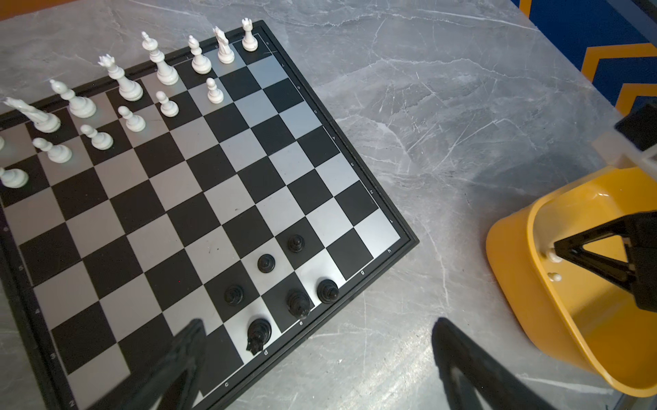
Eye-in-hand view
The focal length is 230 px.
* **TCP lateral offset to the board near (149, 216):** Left by 6.1 in.
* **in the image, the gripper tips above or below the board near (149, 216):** Below.
